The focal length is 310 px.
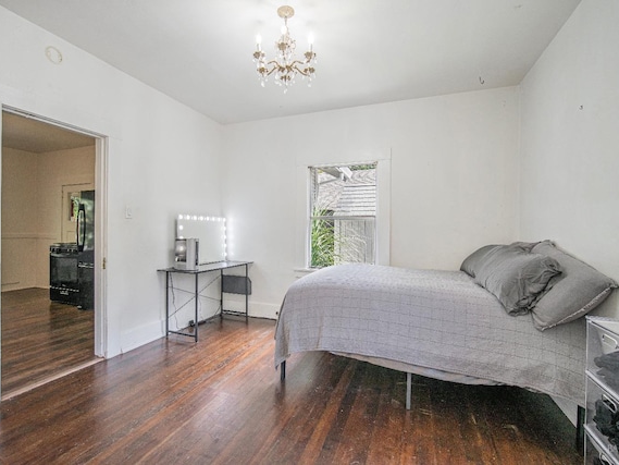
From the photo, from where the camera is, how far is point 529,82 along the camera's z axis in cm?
291

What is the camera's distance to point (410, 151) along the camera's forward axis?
3.55 metres

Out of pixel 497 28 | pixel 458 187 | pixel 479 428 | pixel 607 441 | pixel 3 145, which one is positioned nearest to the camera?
pixel 607 441

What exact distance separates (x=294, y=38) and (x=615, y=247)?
2.37 metres

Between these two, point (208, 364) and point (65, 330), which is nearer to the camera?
point (208, 364)

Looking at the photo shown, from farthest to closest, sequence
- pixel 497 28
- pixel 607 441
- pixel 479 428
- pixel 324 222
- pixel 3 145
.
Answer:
pixel 3 145 > pixel 324 222 > pixel 497 28 > pixel 479 428 > pixel 607 441

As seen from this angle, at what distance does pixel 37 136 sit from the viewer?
4.86 meters

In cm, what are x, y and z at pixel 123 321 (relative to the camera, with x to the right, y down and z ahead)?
(-175, 84, 288)

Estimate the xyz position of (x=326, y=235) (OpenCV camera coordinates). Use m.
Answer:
(0.21, 0.04, 4.00)

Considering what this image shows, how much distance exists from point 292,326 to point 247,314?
191cm

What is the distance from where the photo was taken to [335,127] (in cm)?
385

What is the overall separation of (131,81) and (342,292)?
2798 millimetres

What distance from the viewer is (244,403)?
206 centimetres

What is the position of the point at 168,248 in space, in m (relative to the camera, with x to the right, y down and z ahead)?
(-1.58, 0.18, 3.44)

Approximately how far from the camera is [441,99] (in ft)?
11.2

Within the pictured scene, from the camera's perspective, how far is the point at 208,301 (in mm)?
4053

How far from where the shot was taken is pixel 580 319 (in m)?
1.73

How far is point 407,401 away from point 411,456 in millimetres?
456

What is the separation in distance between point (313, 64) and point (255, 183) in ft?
6.03

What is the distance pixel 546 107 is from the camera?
2535 mm

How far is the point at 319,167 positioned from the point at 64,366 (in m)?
3.25

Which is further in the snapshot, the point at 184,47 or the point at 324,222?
the point at 324,222

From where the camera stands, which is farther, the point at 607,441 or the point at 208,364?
the point at 208,364
